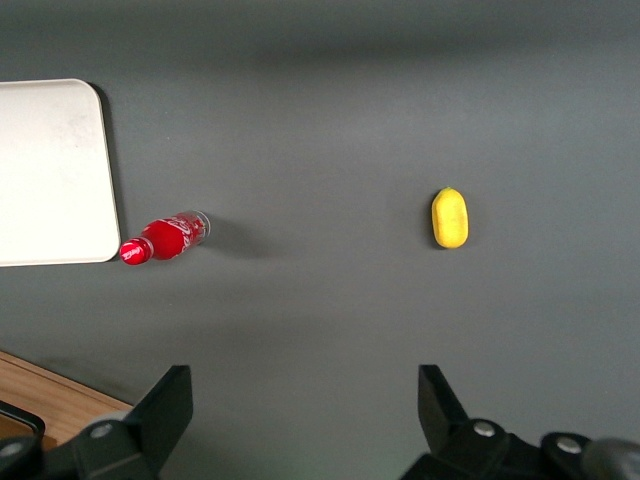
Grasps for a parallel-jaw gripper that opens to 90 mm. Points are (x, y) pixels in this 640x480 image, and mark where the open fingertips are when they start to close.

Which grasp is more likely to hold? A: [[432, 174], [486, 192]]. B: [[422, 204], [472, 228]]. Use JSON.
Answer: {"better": "B", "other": "misses"}

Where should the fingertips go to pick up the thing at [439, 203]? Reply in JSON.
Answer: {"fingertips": [[424, 220], [468, 214]]}

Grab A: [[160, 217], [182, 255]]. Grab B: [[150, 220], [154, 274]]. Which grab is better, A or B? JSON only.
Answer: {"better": "B", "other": "misses"}

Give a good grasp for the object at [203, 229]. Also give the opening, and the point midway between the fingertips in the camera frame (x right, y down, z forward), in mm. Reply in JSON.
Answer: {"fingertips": [[142, 225], [160, 264]], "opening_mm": 49, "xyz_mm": [-197, 5, 436]}

